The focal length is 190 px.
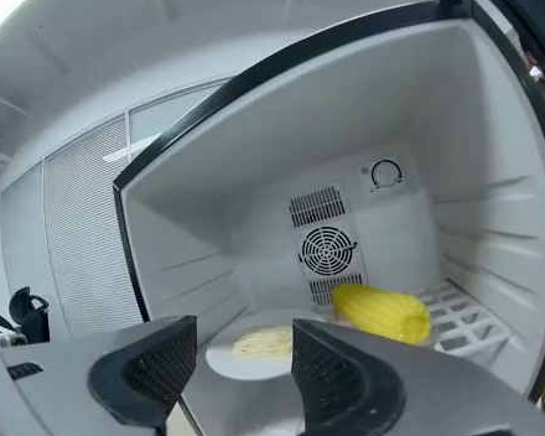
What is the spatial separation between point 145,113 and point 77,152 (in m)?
0.78

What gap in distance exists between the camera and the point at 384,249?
0.890ft

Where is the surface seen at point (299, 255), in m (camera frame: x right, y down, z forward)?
(0.047, 0.065, 0.321)

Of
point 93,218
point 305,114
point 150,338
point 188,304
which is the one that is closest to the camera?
point 150,338

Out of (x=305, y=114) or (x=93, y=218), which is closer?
(x=305, y=114)

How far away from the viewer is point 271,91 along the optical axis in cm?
11.5

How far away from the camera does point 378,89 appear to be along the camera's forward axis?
131 mm

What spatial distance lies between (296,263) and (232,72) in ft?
5.57

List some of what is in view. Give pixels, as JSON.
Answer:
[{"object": "yellow corn cob", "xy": [382, 313]}]

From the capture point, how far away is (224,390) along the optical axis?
0.708 feet

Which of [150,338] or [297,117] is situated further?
[297,117]

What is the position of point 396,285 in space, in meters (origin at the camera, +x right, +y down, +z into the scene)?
(0.199, 0.102, 0.263)

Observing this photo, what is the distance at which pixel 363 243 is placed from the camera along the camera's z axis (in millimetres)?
283

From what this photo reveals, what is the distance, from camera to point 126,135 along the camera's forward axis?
1196 millimetres

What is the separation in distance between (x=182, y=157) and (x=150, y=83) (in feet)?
6.13

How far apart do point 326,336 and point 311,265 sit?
0.24m

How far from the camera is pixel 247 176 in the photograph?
0.857ft

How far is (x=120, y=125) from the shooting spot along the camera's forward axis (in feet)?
3.93
